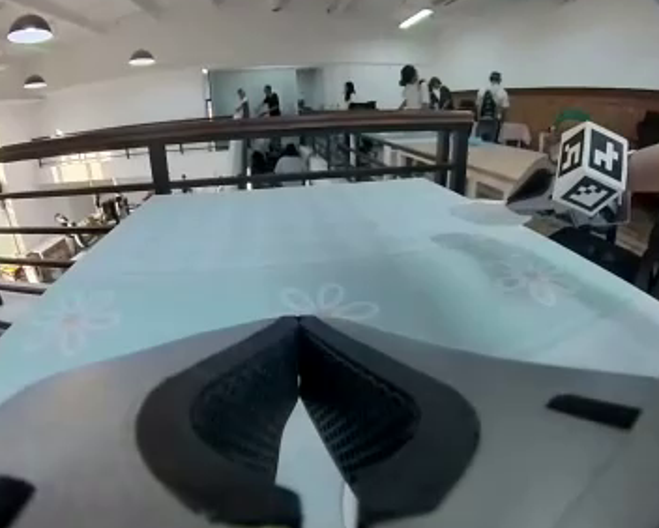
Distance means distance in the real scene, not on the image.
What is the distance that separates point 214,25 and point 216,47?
1.688ft

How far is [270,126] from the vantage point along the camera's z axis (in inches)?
35.93

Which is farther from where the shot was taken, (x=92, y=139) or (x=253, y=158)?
(x=253, y=158)

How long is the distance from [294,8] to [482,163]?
578.5 cm

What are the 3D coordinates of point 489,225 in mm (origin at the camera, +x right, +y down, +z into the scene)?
(387, -75, 649)

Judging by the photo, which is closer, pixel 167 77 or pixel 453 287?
pixel 453 287

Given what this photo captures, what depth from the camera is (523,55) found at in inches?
135.86

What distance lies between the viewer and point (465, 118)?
3.460 ft

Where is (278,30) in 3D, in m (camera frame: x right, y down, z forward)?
(-0.980, -4.743, 4.429)

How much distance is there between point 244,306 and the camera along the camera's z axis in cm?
41.9

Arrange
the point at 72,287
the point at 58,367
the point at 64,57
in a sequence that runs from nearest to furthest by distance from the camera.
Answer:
the point at 58,367, the point at 72,287, the point at 64,57

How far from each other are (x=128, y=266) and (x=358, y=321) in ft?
1.42

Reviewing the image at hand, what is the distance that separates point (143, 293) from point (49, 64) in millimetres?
7989

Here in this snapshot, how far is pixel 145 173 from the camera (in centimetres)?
561.8

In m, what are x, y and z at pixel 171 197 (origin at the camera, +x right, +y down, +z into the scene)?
(-0.526, -0.200, 0.834)

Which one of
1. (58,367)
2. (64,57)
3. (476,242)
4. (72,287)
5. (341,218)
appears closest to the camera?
(58,367)

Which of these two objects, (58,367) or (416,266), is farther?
(416,266)

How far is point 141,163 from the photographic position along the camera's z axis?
5.55m

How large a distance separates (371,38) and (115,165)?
22.599 feet

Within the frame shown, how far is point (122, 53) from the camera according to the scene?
3.87 meters

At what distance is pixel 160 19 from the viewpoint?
3.74 meters

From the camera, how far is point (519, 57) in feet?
11.57

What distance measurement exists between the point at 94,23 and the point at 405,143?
272.80 inches
